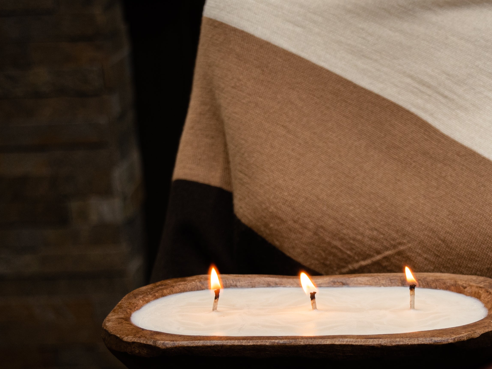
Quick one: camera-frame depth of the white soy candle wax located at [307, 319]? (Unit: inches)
27.1 in from the camera.

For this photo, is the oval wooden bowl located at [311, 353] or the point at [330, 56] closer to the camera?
the oval wooden bowl located at [311, 353]

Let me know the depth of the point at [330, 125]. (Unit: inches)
About 35.5 in.

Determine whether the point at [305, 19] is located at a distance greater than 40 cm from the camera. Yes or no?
yes

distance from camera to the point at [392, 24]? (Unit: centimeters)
It's 89.9 cm away.

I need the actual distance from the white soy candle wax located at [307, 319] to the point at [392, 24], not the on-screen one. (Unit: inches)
About 12.6 in apart.

